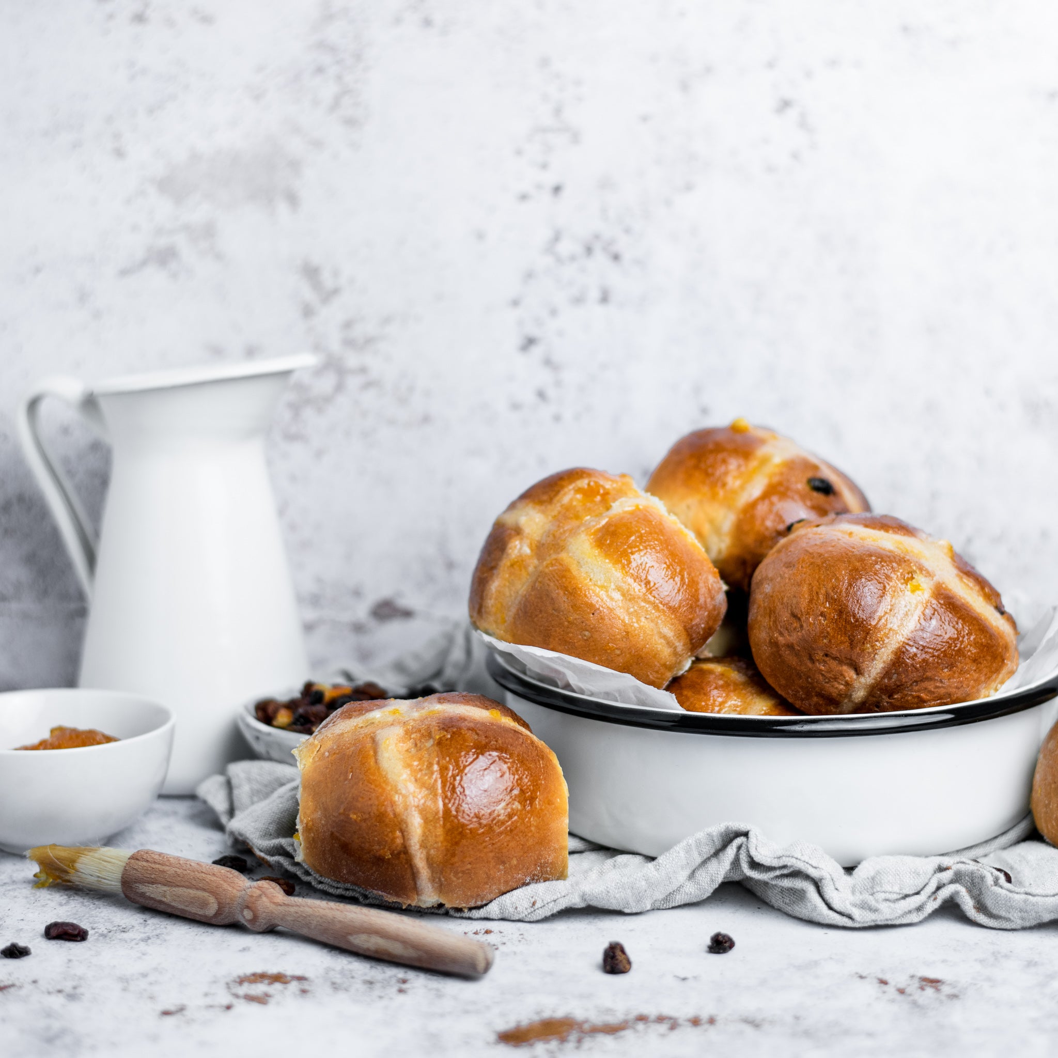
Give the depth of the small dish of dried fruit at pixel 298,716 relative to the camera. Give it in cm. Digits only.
67.3

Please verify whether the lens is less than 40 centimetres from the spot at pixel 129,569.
Nope.

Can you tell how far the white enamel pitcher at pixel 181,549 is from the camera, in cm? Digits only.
69.5

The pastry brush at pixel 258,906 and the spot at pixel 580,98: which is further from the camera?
spot at pixel 580,98

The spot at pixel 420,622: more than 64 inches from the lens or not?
Nope.

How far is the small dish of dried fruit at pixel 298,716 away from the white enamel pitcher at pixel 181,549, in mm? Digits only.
84

